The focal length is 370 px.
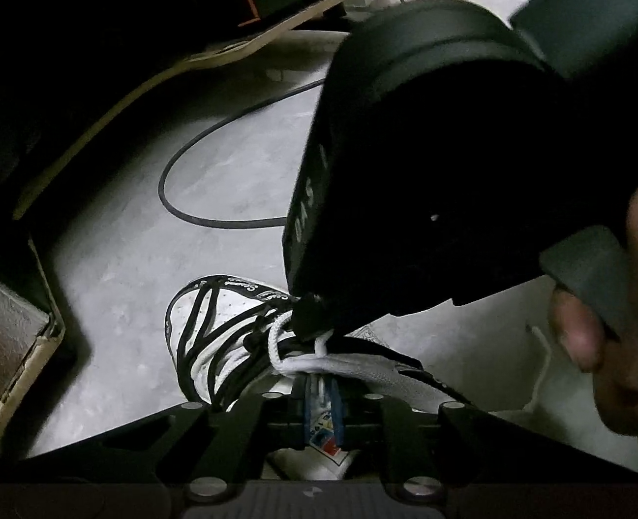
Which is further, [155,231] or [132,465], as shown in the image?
[155,231]

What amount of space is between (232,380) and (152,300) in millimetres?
217

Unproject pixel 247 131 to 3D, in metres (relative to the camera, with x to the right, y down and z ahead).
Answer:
(-0.099, -0.181, 0.486)

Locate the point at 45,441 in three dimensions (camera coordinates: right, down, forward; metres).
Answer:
(-0.309, 0.198, 0.285)

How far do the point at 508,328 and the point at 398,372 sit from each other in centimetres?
13.8

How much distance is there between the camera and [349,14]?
53.5cm

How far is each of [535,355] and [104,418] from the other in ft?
1.238

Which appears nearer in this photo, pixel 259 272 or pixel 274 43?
pixel 259 272

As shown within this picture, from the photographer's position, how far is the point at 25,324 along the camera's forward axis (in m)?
0.260

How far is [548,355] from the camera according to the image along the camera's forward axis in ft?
0.698

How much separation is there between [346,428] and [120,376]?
0.300 m

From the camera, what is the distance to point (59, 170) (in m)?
0.423

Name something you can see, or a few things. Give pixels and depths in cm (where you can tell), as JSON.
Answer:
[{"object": "white lace", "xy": [293, 359]}, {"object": "black cable", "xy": [190, 218]}, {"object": "shoe", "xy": [232, 339], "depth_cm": 20.9}, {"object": "grey floor", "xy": [134, 255], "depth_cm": 40.5}]

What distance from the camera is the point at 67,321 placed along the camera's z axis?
37.9 centimetres

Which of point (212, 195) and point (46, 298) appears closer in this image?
point (46, 298)

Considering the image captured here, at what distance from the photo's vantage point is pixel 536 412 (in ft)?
0.636

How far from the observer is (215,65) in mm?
427

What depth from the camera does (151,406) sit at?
0.279 meters
